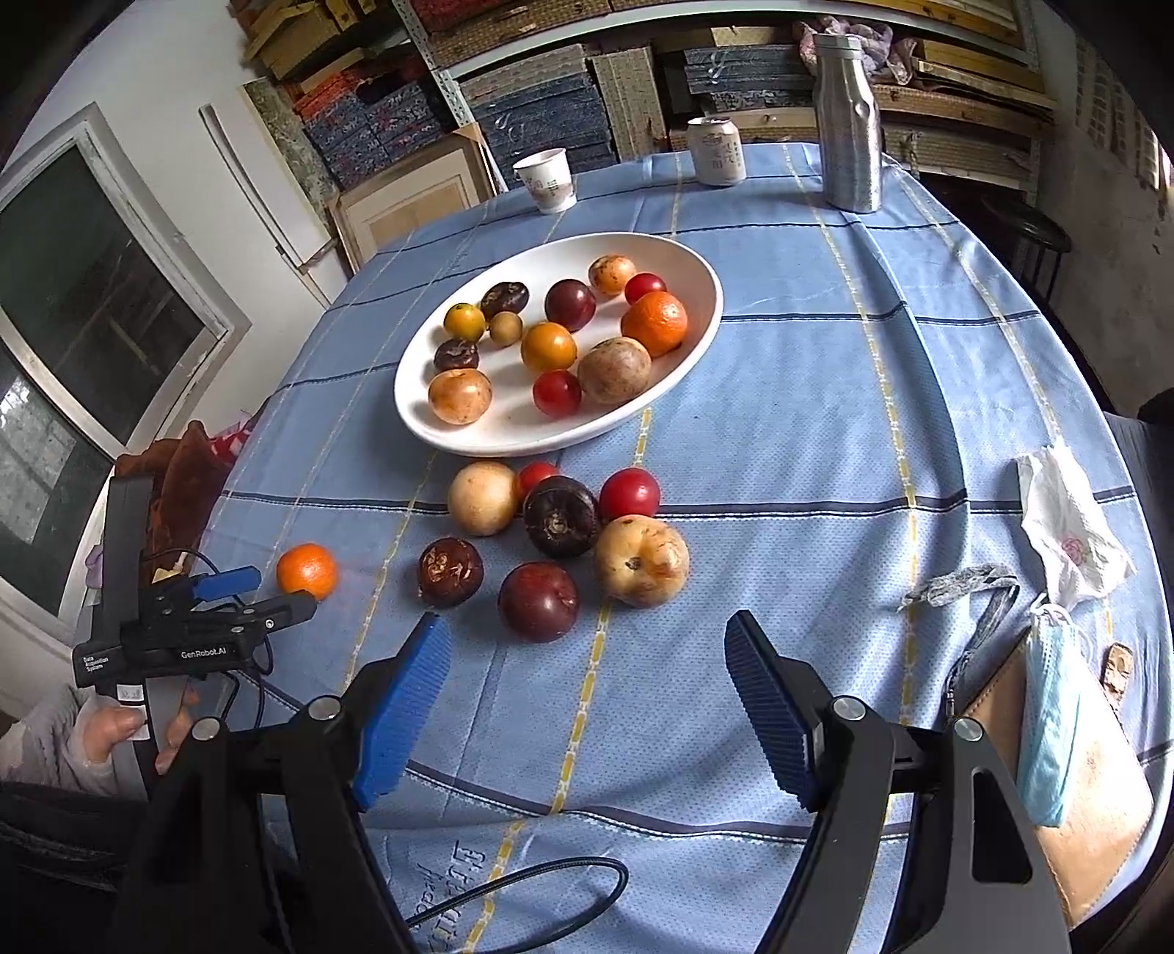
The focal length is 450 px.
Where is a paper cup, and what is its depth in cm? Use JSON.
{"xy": [548, 179], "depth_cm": 47.9}
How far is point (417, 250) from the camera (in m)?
0.611
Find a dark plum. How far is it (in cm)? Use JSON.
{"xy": [538, 600], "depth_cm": 20.0}
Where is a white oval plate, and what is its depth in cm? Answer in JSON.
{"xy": [691, 360], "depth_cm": 24.6}
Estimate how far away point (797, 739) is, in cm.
6.9
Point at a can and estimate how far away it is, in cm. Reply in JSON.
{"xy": [715, 151], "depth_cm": 40.1}
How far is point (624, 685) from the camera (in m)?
0.199
